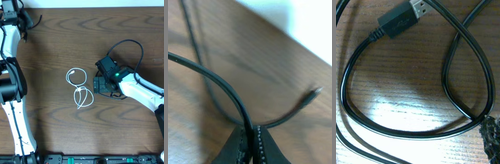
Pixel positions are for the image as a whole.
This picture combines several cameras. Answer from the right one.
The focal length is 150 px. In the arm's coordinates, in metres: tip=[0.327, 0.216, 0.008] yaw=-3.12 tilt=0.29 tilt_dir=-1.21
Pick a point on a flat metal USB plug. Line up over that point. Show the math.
Flat metal USB plug: pixel (401, 18)
Going straight down, the gripper lands at: (405, 122)
Offset right in the image ≈ -0.002 m
Offset up in the image ≈ 0.074 m
Image right, in the arm's axes = (cos(yaw), sin(yaw)) = (cos(-3.12), sin(-3.12)) = (-1.000, -0.022)
Image up, in the arm's axes = (-sin(yaw), cos(yaw)) = (0.022, -1.000)
Move = offset right × image right + offset up × image up = -0.002 × (-1.000, -0.022) + 0.074 × (0.022, -1.000) = (0.004, -0.074) m
Target = tip + move = (0.327, 0.216) + (0.004, -0.074) = (0.331, 0.142) m
Distance to move = √(0.004² + (-0.074)²) = 0.074 m
Lined up before moving (within 0.02 m)? 0.074 ≥ 0.02, so no
